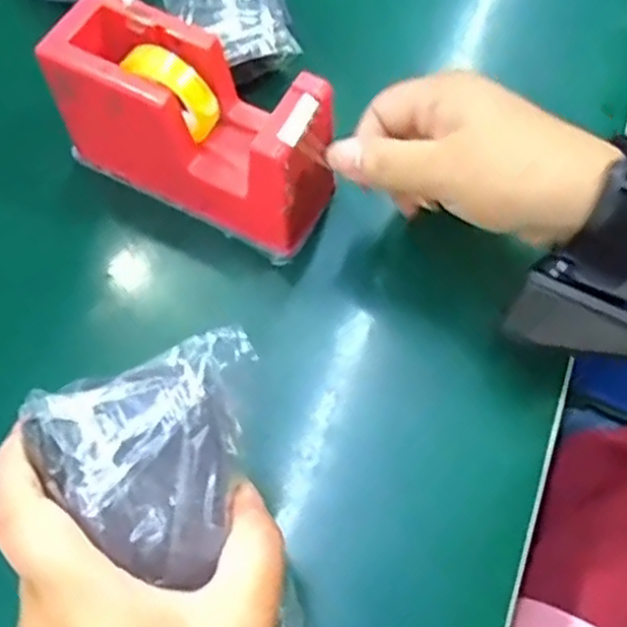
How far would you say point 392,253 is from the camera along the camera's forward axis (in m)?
0.38

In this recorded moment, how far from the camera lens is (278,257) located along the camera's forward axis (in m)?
0.38

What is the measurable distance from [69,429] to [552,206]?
19.4cm

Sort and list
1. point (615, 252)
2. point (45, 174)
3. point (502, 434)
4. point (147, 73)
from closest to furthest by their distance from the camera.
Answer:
point (615, 252), point (147, 73), point (502, 434), point (45, 174)

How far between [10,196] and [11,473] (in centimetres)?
22.2

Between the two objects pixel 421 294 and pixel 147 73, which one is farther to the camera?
pixel 421 294

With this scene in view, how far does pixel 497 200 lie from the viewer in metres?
0.30

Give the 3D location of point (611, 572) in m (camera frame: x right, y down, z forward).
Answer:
(0.150, 0.131, 0.373)

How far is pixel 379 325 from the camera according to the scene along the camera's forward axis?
0.38m

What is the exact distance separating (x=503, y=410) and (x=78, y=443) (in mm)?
217

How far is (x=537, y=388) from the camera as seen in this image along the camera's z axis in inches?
14.45

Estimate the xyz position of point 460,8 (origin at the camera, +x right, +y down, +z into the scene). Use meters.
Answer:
(0.194, -0.401, 1.005)

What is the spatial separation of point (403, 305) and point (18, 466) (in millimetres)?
206

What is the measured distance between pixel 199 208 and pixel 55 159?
90 millimetres

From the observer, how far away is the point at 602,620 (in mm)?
352

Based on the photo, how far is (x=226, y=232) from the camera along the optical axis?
0.38 metres

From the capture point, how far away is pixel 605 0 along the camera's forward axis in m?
0.51

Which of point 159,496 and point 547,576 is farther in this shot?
point 547,576

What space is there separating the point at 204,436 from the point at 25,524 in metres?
0.06

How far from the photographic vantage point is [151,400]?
0.762 feet

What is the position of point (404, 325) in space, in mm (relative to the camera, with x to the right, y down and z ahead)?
(46, 6, 381)

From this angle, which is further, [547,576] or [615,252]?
[547,576]

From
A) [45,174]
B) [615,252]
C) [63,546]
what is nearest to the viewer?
[63,546]
